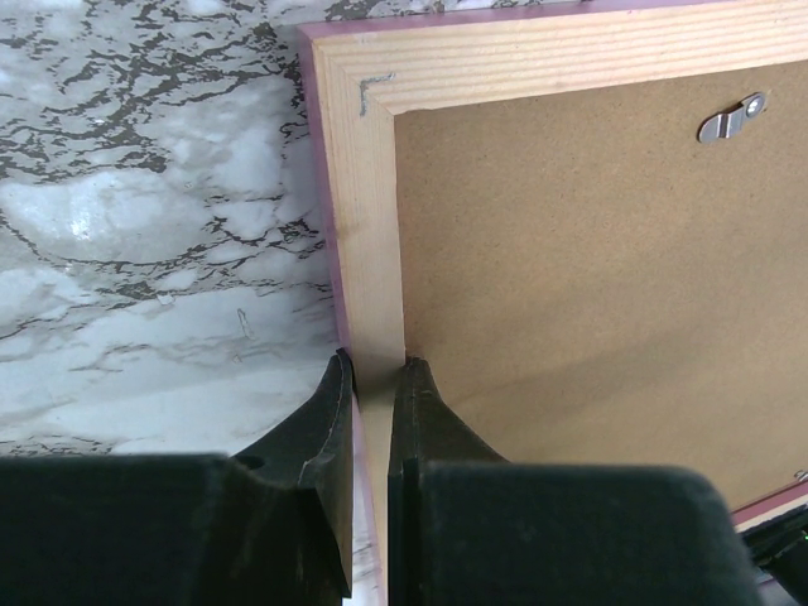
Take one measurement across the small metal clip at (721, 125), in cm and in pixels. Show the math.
True size: about 2.3 cm
Edges: (698, 139), (764, 103)
Apparent size = sqrt((764 - 698)^2 + (139 - 103)^2) = 75 px
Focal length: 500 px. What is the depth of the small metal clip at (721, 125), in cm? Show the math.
Distance from the camera = focal length * true size / apparent size = 500 * 2.3 / 75 = 15.3 cm
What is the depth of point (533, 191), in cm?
13.3
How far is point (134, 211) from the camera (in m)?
0.11
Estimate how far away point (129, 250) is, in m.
0.12
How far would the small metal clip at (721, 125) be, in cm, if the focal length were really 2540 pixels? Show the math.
Distance from the camera = focal length * true size / apparent size = 2540 * 2.3 / 75 = 77.9 cm
